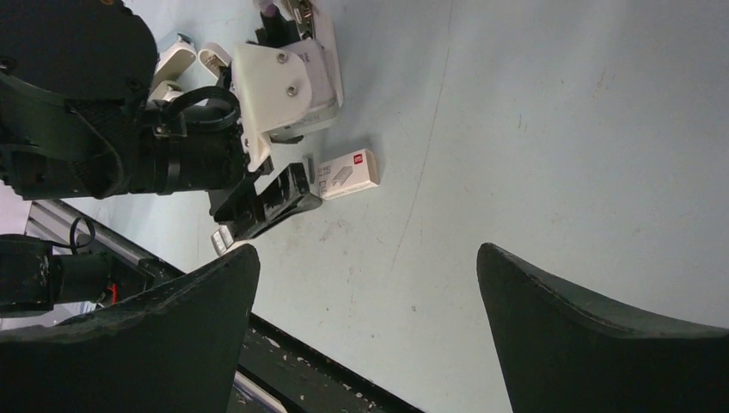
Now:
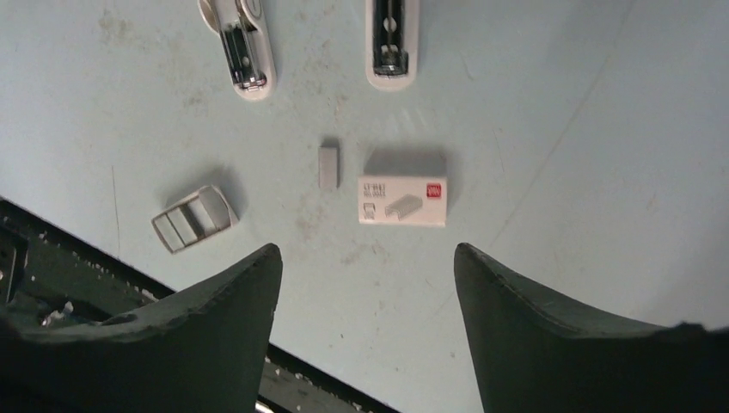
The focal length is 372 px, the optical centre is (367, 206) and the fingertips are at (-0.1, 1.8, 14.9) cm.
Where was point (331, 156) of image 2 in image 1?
[305, 163]
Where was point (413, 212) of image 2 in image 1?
[348, 177]
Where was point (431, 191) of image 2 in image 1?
[357, 159]
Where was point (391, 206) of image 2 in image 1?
[335, 178]
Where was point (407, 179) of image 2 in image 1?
[342, 157]
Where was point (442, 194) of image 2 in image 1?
[363, 159]
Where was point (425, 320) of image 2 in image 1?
[385, 277]
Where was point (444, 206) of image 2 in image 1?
[366, 167]
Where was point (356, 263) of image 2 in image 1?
[329, 239]
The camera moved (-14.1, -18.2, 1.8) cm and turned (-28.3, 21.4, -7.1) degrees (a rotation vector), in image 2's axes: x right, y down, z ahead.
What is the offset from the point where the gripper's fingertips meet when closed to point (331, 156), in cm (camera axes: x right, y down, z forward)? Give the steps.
In image 1: (305, 163)
Lens distortion: small
Corrected for the turn = (305, 163) rotated by (28.3, -21.4, 7.1) degrees = (128, -107)
Shift in y = -107 - 156 = -263 px
Pixels from centre = -107 - 206 = -313 px
Depth = (focal length * move down - pixels from centre * move ahead) / shift = (372 * (-18.2) - (-313) * 1.8) / (-263) = (-6770.4 - (-563.4)) / (-263) = -6207 / (-263) = 23.6 cm
Right of the camera = (x - centre x) * depth / focal length = (331 - 367) * 23.6 / 372 = -2.3 cm
Down from the camera = (y - centre y) * depth / focal length = (156 - 206) * 23.6 / 372 = -3.2 cm
Offset = (right, down, depth) - fingertips = (-2.3, -3.2, 23.6) - (-0.1, 1.8, 14.9) = (-2.2, -5.0, 8.7) cm
Between the fingers? no
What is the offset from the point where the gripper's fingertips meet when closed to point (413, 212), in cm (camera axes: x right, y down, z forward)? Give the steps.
In image 1: (348, 177)
Lens distortion: small
Corrected for the turn = (348, 177) rotated by (28.3, -21.4, 7.1) degrees = (195, -65)
Shift in y = -65 - 212 = -277 px
Pixels from centre = -65 - 206 = -271 px
Depth = (focal length * move down - pixels from centre * move ahead) / shift = (372 * (-18.2) - (-271) * 1.8) / (-277) = (-6770.4 - (-487.8)) / (-277) = -6282.6 / (-277) = 22.7 cm
Right of the camera = (x - centre x) * depth / focal length = (413 - 367) * 22.7 / 372 = 2.8 cm
Down from the camera = (y - centre y) * depth / focal length = (212 - 206) * 22.7 / 372 = 0.4 cm
Offset = (right, down, depth) - fingertips = (2.8, 0.4, 22.7) - (-0.1, 1.8, 14.9) = (2.9, -1.4, 7.8) cm
Between the fingers? no
